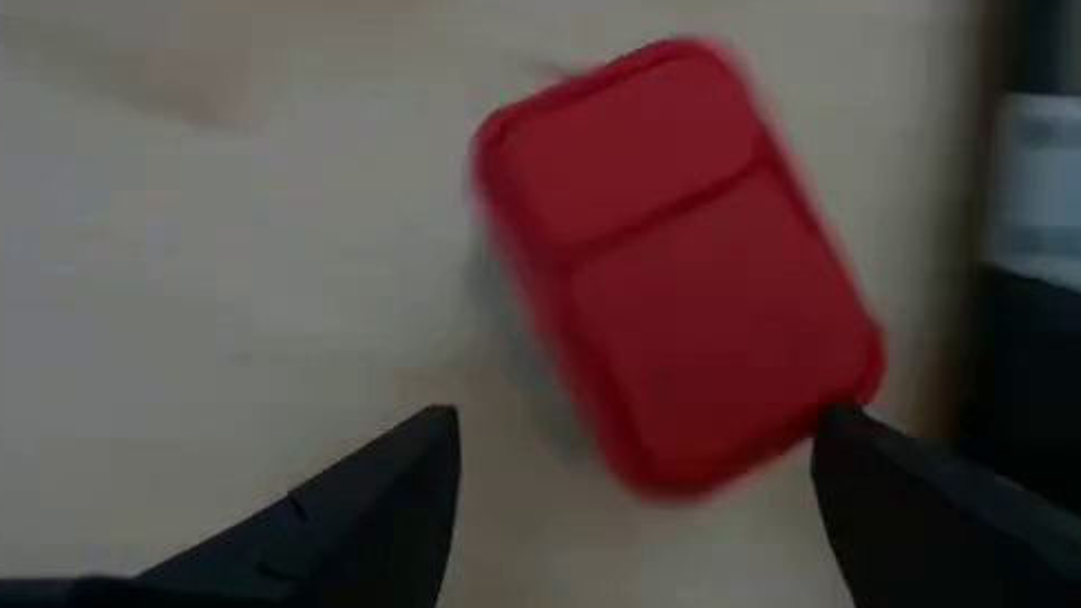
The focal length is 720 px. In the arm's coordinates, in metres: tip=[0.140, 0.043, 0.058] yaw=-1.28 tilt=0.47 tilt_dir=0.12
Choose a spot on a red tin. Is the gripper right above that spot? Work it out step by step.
Red tin: at (670, 259)
Spot straight below the gripper: (641, 427)
Error right in the image ~ 0.005 m
Error up in the image ~ 0.027 m
Image right, in the arm's axes = (cos(yaw), sin(yaw)) = (cos(-1.28), sin(-1.28)) = (0.287, -0.958)
Image up, in the arm's axes = (-sin(yaw), cos(yaw)) = (0.958, 0.287)
Move = error right * image right + error up * image up = 0.005 * (0.287, -0.958) + 0.027 * (0.958, 0.287) = (0.027, 0.003) m
New position = tip + move = (0.140, 0.043) + (0.027, 0.003) = (0.167, 0.046) m
Length of the move = sqrt(0.027**2 + 0.003**2) = 0.027 m
Lined up (within 0.02 m)? 0.027 >= 0.02, so no
